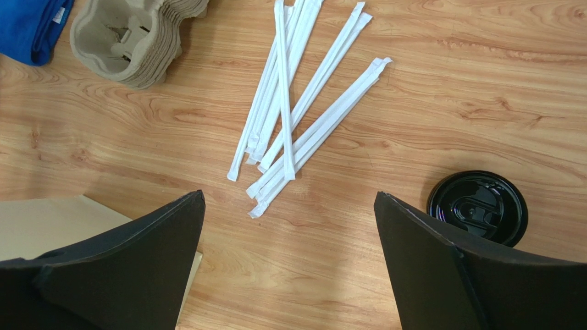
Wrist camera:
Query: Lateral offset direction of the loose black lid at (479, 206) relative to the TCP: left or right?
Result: right
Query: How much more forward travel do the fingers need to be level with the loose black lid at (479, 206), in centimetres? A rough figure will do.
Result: 8
